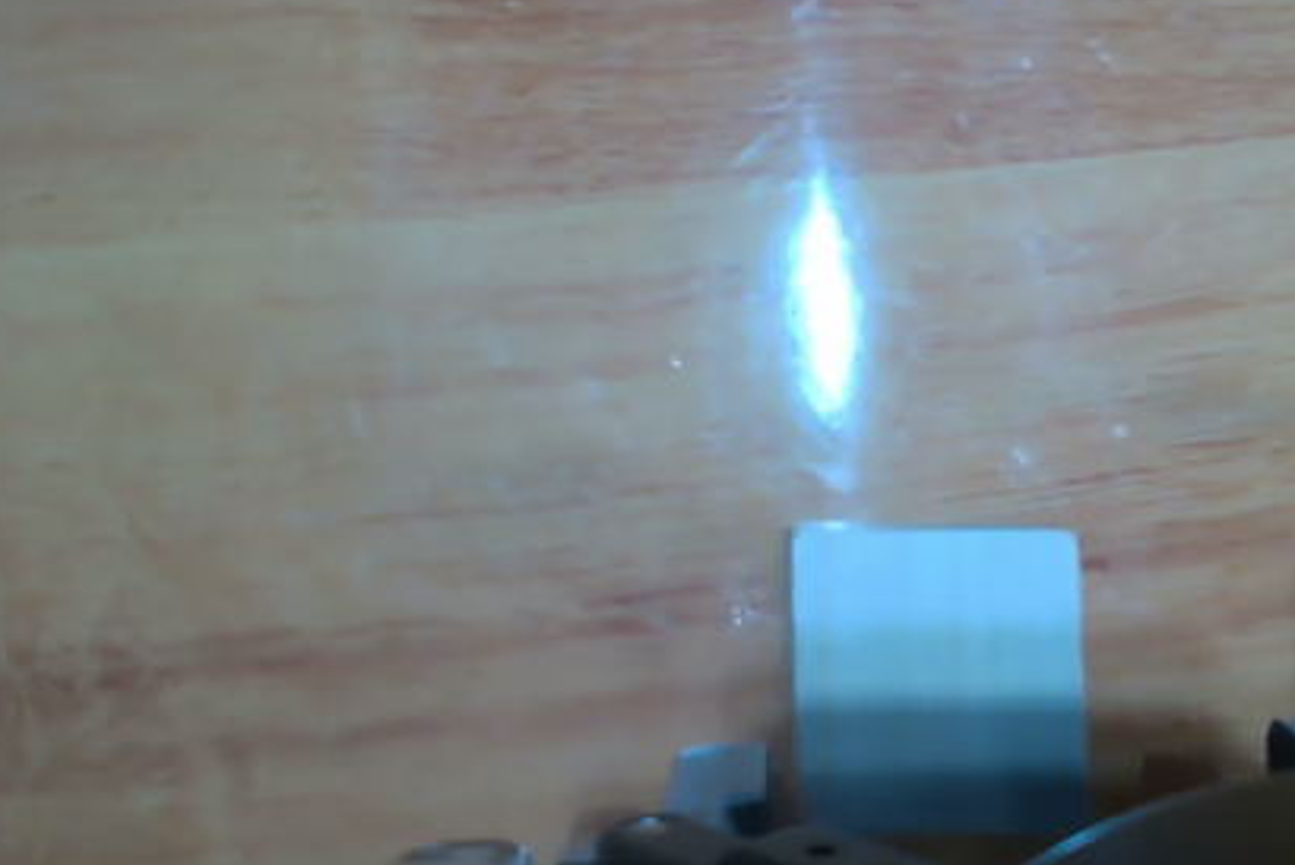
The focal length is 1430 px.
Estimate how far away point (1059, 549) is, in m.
0.289
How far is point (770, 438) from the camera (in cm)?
29.3
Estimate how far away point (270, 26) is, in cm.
30.2
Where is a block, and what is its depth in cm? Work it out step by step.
Position in the image: (935, 670)
Edge pixels: (938, 530), (938, 834)
Size in pixels = 834 - 530 = 304 px
Real size ≈ 6.0 cm
Distance from the camera = focal length * real size / size in pixels = 1430 * 6.0 / 304 = 28.2 cm
